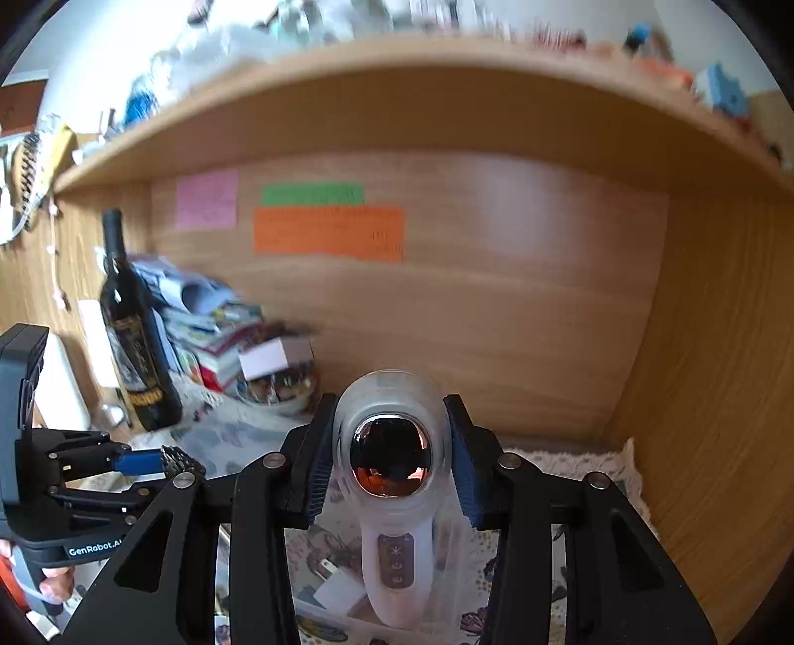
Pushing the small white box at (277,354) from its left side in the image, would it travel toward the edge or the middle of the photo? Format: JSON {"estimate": "the middle"}
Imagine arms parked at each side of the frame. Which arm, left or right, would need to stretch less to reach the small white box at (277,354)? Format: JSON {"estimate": "left"}
